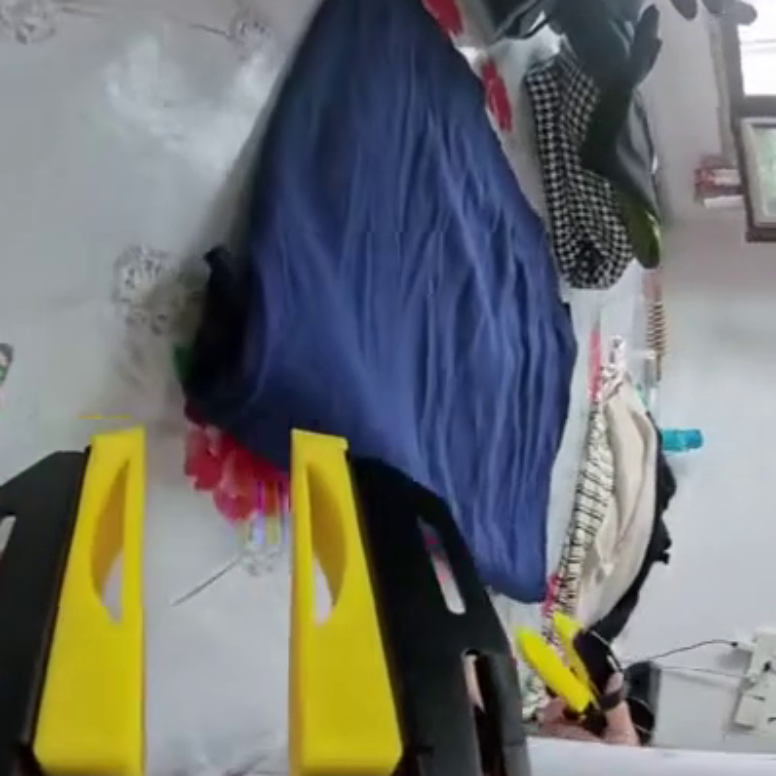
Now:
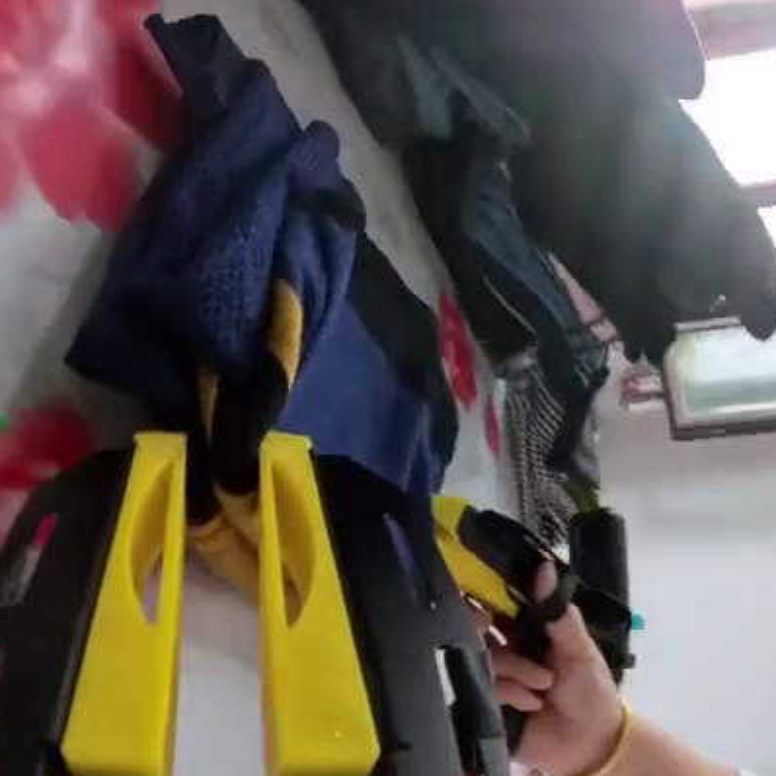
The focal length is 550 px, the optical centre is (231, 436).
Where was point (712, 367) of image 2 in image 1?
out of view
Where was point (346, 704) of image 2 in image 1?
moved
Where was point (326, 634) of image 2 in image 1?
moved
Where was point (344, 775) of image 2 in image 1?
on the gripper
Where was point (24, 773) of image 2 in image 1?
on the gripper
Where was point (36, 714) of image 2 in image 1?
on the gripper
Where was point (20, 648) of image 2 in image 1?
on the gripper
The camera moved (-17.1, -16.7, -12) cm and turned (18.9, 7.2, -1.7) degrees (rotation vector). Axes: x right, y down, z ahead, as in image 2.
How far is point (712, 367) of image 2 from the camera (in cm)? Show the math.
Same point in image 1: out of view, so can't triangulate
Depth by eye ≈ 198.9 cm
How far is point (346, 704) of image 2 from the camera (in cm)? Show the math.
Same point in image 1: it moved, so can't triangulate
Depth by eye ≈ 6.8 cm
